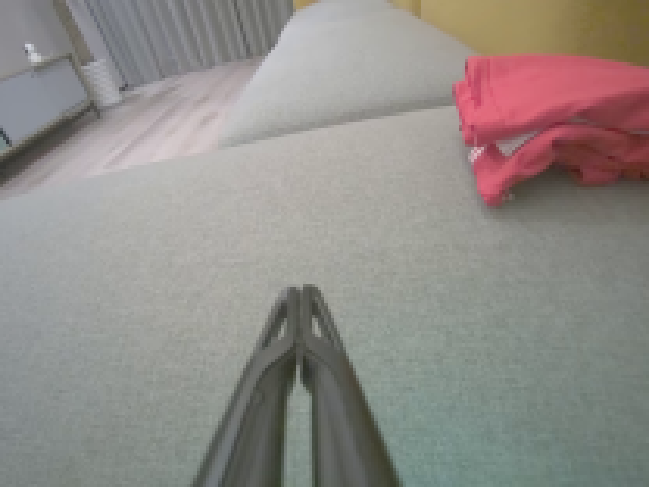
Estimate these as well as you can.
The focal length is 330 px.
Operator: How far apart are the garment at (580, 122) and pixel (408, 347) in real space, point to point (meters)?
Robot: 0.176 metres
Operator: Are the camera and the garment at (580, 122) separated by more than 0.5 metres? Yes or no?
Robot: no
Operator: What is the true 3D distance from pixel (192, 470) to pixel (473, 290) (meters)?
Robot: 0.175 metres
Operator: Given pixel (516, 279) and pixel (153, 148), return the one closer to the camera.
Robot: pixel (516, 279)
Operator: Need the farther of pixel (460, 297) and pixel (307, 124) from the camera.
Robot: pixel (307, 124)
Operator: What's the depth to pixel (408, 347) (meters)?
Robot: 0.175 metres
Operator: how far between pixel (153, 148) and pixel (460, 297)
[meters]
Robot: 1.944 metres
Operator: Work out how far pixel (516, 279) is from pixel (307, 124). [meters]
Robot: 0.481 metres
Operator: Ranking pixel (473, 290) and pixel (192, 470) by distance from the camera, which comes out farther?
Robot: pixel (473, 290)
